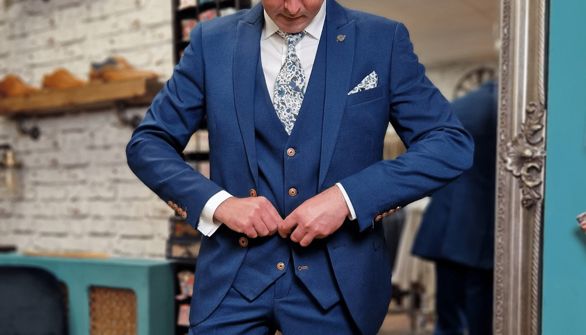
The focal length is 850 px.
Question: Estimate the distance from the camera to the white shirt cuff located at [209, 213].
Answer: Approx. 6.0 feet

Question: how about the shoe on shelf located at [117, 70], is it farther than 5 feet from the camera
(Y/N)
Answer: Y

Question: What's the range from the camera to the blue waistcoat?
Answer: Approx. 6.1 feet

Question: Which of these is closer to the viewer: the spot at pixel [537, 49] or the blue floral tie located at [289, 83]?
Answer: The blue floral tie located at [289, 83]

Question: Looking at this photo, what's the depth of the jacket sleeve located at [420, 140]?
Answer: Approx. 6.2 feet

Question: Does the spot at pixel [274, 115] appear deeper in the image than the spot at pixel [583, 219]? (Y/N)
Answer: N

